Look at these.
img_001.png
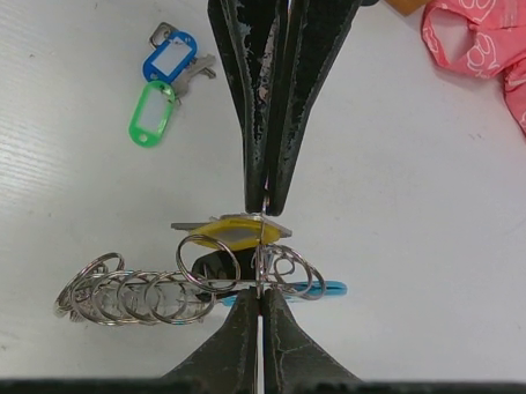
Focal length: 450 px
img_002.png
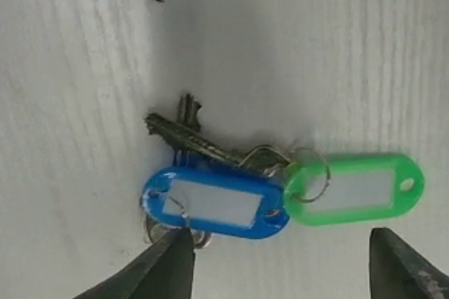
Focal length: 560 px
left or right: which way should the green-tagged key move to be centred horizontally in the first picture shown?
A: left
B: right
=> B: right
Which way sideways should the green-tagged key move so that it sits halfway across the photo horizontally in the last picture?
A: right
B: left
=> B: left
